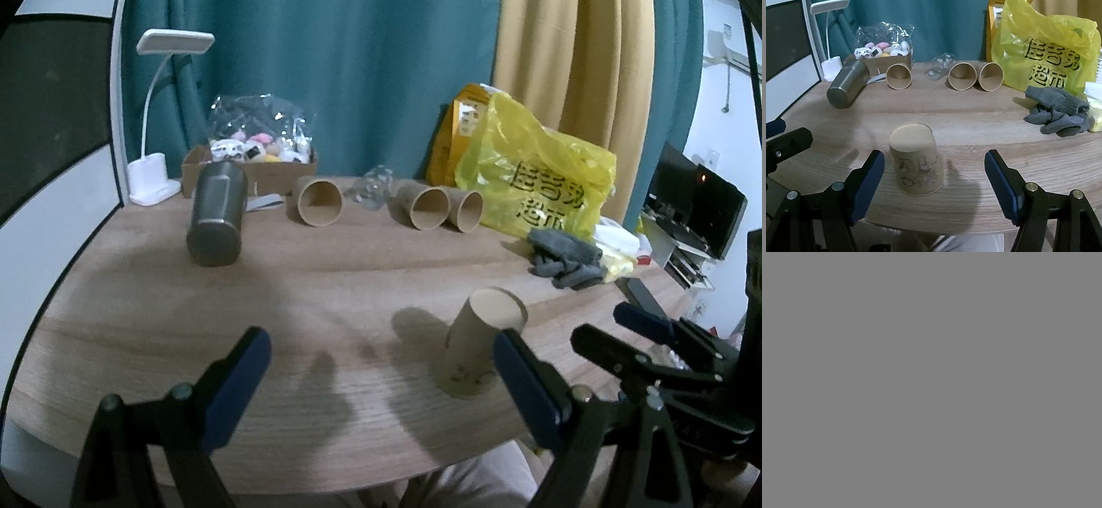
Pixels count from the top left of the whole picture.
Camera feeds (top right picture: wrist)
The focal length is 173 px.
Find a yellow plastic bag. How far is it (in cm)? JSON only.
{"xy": [1046, 54], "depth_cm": 35.4}
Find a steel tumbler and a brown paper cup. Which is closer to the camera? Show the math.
Steel tumbler: pixel (847, 88), depth ≈ 39.4 cm
Brown paper cup: pixel (916, 160), depth ≈ 17.9 cm
Compare the depths: 17.9 < 39.4
Answer: brown paper cup
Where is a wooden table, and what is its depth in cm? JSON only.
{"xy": [965, 116], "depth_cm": 34.8}
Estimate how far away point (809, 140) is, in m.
0.117
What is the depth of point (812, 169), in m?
0.242
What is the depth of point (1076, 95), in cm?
29.1
